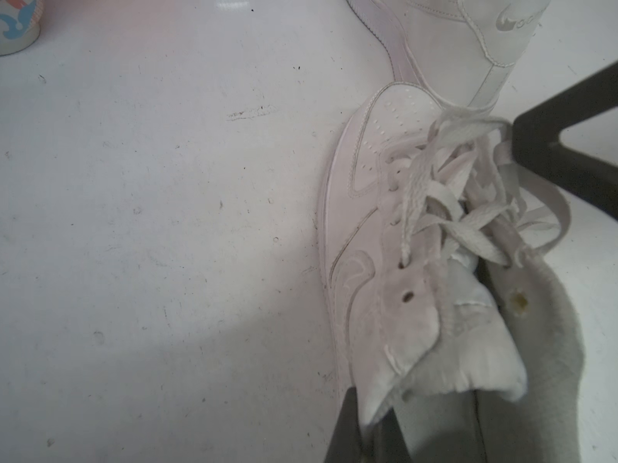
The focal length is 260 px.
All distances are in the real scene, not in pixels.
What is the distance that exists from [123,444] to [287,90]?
0.26 metres

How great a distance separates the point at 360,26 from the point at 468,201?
0.28 meters

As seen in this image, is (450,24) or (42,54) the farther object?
(42,54)

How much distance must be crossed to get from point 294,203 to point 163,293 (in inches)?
4.06

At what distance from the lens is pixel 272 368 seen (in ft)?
0.53

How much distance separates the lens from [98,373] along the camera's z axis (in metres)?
0.16

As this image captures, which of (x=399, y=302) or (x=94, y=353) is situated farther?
(x=94, y=353)

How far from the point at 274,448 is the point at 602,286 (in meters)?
0.28

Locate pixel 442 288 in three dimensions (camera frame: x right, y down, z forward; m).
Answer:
(0.040, 0.016, 0.071)

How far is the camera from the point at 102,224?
200 mm

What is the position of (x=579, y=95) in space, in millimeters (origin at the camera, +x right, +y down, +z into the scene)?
(80, -38, 67)

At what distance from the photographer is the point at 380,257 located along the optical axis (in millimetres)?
103

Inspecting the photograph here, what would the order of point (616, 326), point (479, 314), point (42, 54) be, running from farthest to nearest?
point (42, 54) → point (616, 326) → point (479, 314)

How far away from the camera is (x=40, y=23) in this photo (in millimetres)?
270

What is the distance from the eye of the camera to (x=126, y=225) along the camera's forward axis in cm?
19.9

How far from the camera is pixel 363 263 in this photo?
0.387ft

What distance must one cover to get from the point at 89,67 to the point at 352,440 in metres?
0.32

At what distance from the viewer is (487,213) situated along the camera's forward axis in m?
0.09

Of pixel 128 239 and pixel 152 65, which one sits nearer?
pixel 128 239

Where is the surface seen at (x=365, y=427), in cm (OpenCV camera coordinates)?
(1.5, 5.0, 6.7)

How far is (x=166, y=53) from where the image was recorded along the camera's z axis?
26.4 cm

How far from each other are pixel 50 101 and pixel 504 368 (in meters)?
0.33

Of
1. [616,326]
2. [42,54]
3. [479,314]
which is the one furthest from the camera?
[42,54]
